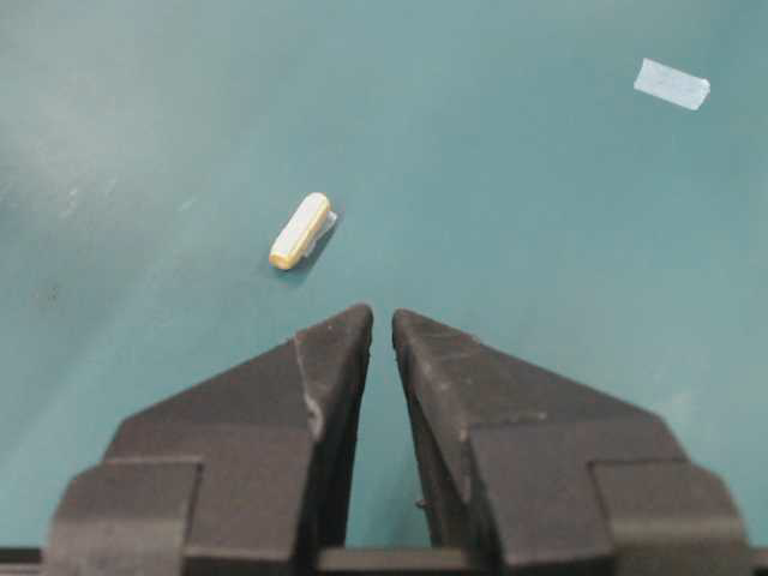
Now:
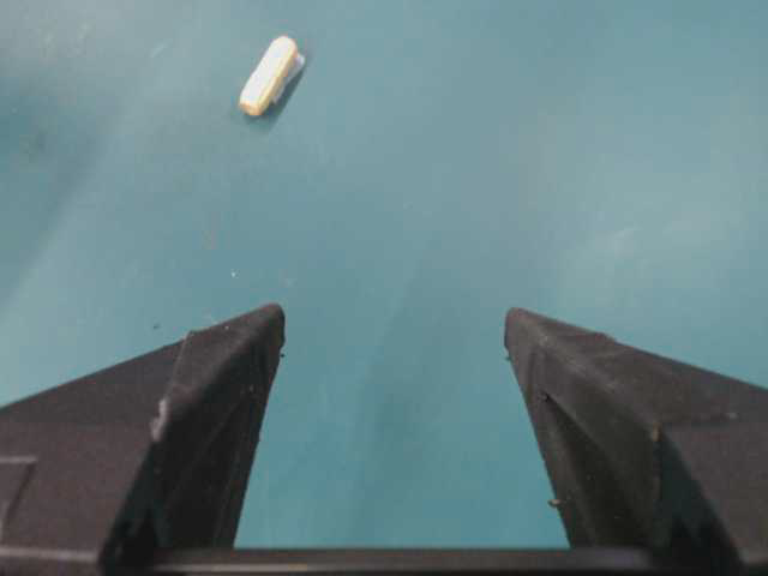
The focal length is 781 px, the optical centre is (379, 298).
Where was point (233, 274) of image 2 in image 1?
hidden
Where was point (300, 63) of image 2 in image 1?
[332, 219]
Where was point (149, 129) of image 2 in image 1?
[173, 281]
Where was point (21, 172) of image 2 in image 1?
[31, 323]
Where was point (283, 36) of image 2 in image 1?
[316, 193]
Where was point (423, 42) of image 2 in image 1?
[455, 202]
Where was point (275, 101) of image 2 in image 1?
[306, 255]
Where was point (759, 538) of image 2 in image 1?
on the gripper
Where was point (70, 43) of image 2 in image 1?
[96, 197]
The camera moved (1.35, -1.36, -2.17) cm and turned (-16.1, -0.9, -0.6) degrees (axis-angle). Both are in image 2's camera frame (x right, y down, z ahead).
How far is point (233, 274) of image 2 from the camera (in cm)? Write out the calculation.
Match in image 1: hidden, so can't triangulate
Depth by eye ≈ 20.8 cm
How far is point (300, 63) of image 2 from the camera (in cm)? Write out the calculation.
Match in image 1: (332, 219)
Lens distortion: small
Corrected for the turn = (332, 219) rotated by (16.1, 0.9, 0.6) degrees = (344, -16)
Parallax in y = -16 - 63 = -79 px
Pixels from centre = -16 - 298 = -314 px
Depth = (focal length · move down - pixels from centre · move ahead) / parallax = (781 · (-1.36) - (-314) · (-2.17)) / (-79) = (-1062.16 - 681.38) / (-79) = -1743.54 / (-79) = 22.1 cm
